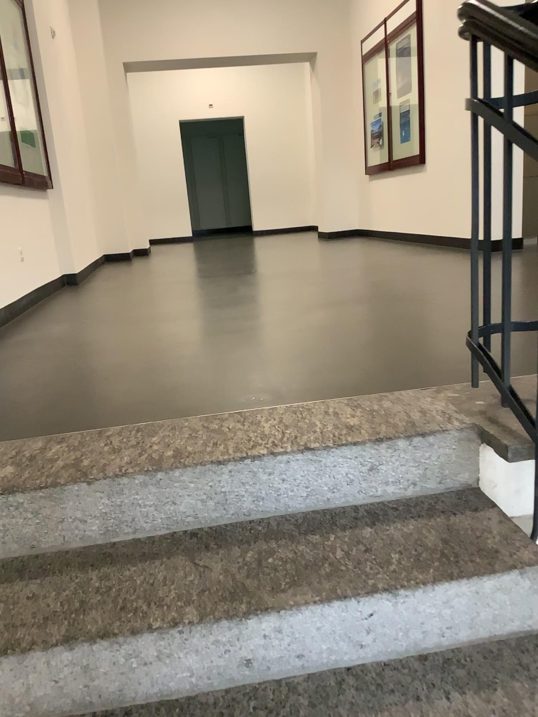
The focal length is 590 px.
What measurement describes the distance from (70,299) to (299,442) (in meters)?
3.19

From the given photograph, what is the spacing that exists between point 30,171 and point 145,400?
112 inches

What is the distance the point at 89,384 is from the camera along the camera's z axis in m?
2.01

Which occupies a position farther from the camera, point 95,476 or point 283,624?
point 95,476

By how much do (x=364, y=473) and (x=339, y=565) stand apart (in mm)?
266

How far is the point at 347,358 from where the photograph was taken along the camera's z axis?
206 cm

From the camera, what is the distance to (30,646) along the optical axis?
105cm

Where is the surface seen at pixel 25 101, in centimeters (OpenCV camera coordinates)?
(-160, -165, 391)

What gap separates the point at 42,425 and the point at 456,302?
6.58 ft

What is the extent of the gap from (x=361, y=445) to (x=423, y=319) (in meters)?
1.33

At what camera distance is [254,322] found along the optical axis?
9.34 ft

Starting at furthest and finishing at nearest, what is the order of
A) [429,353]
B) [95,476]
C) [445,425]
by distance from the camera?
[429,353]
[445,425]
[95,476]

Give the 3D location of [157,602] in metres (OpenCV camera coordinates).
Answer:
(-0.21, 0.47, 1.11)

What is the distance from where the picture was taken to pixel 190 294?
3.88 m

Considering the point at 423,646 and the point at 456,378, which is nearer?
the point at 423,646

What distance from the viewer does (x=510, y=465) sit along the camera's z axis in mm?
1387

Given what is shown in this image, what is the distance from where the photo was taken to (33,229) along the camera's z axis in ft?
13.3

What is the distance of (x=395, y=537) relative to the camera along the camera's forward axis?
4.12 ft

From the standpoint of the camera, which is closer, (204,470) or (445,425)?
(204,470)

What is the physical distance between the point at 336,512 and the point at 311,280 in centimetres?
283

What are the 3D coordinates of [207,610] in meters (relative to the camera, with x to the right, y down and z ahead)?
(-0.11, 0.48, 1.09)

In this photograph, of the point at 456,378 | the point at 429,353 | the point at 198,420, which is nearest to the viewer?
the point at 198,420

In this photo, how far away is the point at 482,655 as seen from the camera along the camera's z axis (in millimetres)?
1133
